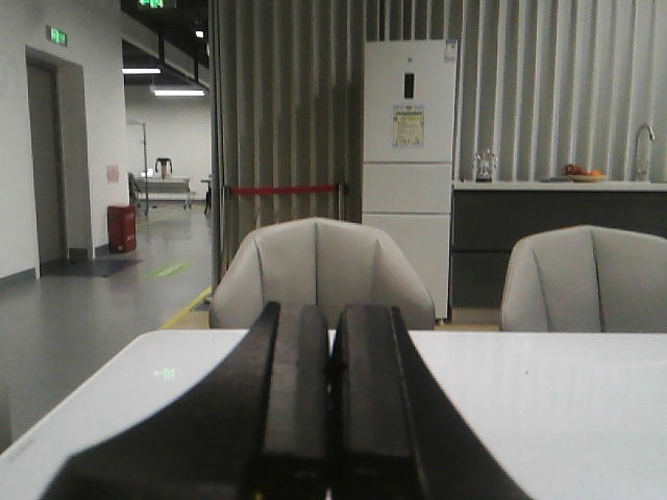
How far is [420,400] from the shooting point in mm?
83

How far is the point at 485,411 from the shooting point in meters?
0.617

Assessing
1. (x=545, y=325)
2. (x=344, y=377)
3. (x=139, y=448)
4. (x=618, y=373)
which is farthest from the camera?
(x=545, y=325)

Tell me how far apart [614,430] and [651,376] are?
0.204 m

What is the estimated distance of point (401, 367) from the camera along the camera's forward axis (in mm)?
92

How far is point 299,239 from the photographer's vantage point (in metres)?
1.214

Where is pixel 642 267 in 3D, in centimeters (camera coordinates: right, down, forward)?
(64.7, 8.5, 108.3)

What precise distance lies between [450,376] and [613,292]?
1.867 ft

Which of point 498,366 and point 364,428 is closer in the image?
point 364,428

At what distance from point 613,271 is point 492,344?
42.2 centimetres

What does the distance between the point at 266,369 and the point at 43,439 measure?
0.591 metres

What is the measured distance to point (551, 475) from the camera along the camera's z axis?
0.489 metres

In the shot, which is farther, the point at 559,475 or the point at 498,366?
the point at 498,366

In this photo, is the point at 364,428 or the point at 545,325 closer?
the point at 364,428

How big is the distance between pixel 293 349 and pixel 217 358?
73.1 cm

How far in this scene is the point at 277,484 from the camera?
71mm

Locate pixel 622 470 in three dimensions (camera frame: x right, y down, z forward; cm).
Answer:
(27.8, 23.5, 49.7)

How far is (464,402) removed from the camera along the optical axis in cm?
64.2

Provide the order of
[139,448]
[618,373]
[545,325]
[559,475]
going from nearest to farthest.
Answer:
[139,448]
[559,475]
[618,373]
[545,325]

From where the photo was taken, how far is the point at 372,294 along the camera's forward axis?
116.5 cm

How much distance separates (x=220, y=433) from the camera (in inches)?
2.83

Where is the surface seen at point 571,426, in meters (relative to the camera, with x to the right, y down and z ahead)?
(0.268, 0.225, 0.582)

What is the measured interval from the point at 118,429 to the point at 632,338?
81.6 centimetres
